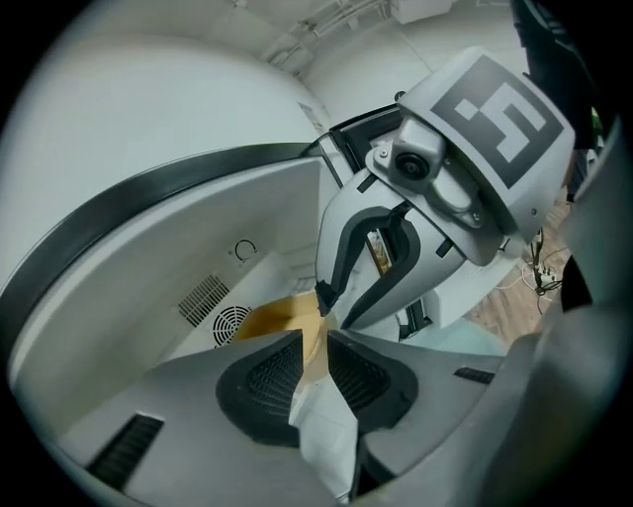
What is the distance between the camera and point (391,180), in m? 0.100 meters or so.
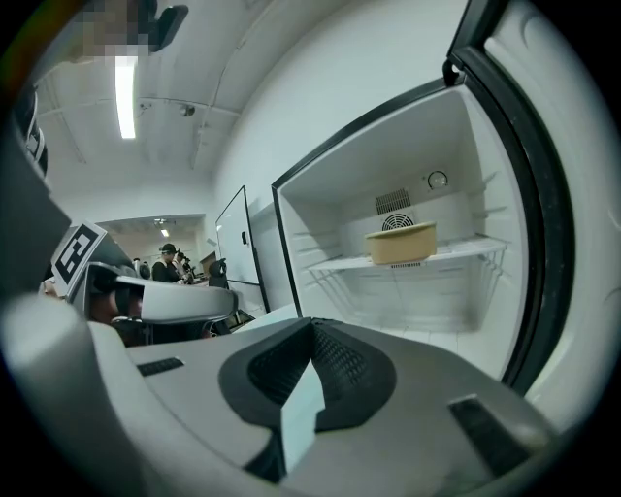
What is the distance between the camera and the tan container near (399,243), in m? 0.186 meters or so.
